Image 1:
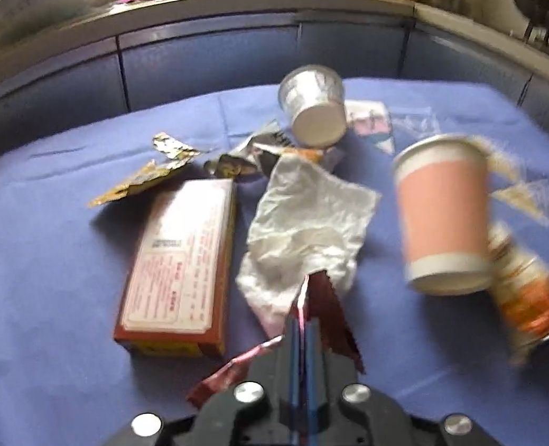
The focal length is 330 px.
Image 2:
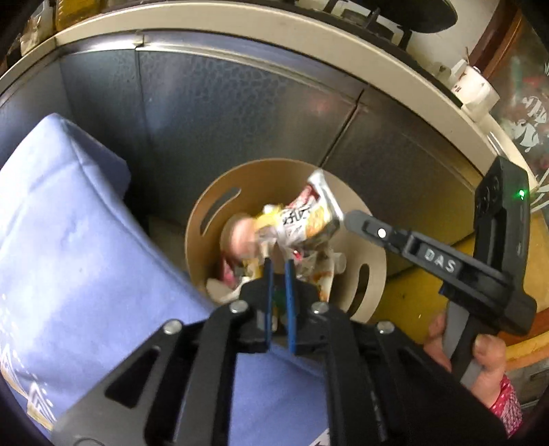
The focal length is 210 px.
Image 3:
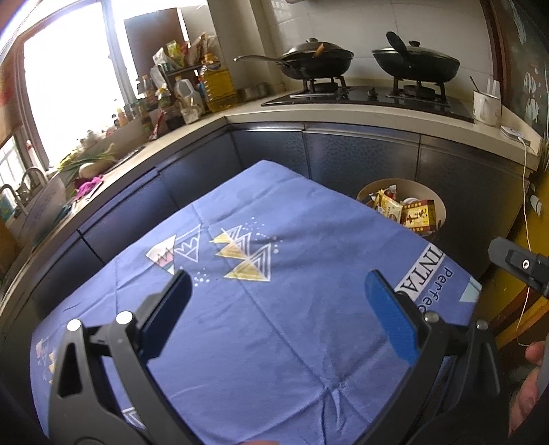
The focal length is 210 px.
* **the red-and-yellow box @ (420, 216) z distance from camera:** 335 millimetres.
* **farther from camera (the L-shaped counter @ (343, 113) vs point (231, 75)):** Point (231, 75).
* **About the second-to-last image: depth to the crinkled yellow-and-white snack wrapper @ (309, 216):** 172 millimetres.
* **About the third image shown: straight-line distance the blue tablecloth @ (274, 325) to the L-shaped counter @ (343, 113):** 532 millimetres.
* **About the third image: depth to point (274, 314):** 261 millimetres.
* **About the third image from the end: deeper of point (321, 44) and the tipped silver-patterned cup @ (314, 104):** Point (321, 44).
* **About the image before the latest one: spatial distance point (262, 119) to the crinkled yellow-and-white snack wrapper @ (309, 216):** 180 millimetres.
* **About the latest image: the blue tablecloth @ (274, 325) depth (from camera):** 249 millimetres.
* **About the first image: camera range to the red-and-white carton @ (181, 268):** 172 millimetres.
